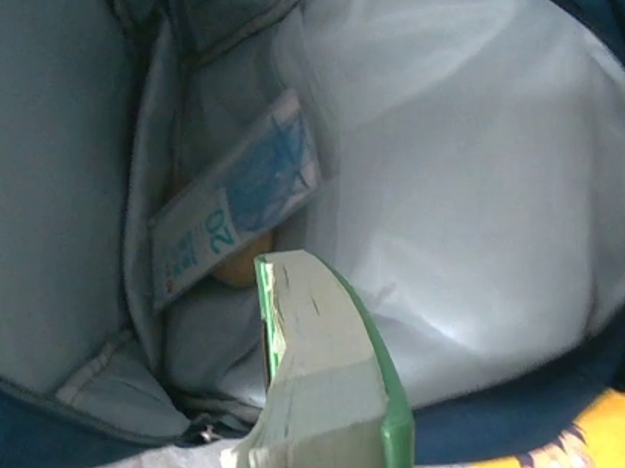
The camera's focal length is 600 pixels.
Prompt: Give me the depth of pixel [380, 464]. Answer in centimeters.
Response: around 5.1 cm

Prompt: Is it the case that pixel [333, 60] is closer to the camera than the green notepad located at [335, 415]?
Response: no

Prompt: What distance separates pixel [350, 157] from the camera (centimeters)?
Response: around 34.5 cm

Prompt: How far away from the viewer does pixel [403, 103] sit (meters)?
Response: around 0.327 m

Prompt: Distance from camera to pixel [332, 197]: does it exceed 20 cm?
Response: yes

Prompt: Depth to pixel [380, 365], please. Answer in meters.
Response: around 0.061 m

